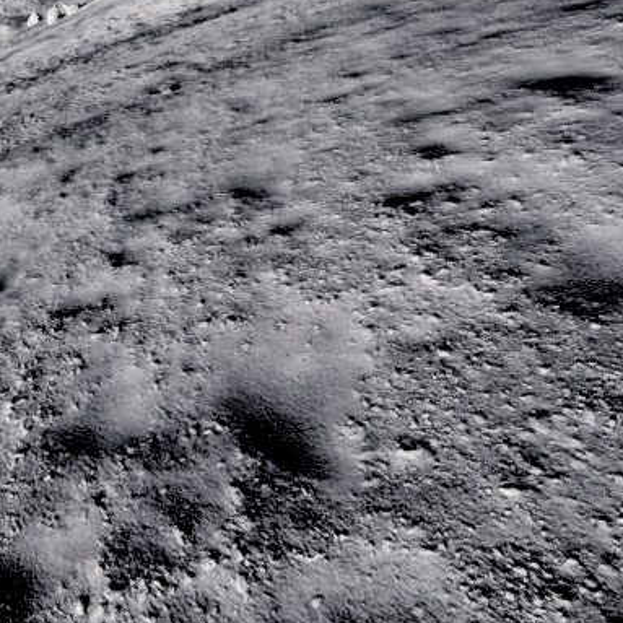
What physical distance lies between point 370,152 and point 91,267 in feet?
13.2

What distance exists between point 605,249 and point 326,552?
304cm

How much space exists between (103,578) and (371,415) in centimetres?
196

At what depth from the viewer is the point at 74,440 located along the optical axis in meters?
4.32

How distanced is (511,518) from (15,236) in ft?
28.2

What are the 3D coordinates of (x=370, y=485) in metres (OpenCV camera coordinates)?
(0.31, 0.99, 3.32)

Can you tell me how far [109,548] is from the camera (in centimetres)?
345

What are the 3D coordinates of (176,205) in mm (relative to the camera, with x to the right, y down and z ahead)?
(-2004, -1582, 7372)

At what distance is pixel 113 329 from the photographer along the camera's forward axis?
17.7ft

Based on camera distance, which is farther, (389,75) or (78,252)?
(389,75)

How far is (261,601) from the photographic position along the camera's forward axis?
2.98 metres

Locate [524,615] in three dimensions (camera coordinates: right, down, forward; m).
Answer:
(0.90, 1.29, 2.65)

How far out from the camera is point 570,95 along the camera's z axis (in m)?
6.36

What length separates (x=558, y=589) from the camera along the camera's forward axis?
106 inches

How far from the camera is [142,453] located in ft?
13.1

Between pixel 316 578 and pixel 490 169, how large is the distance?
4.31 metres

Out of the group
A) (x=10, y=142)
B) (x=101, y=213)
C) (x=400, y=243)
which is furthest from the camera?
(x=10, y=142)

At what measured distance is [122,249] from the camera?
678cm

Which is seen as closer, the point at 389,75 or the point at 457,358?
the point at 457,358

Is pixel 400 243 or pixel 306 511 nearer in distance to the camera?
pixel 306 511

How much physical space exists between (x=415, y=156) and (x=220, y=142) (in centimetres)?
407

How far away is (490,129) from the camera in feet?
20.7

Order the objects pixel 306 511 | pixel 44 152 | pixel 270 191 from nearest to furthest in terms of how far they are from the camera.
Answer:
pixel 306 511 → pixel 270 191 → pixel 44 152
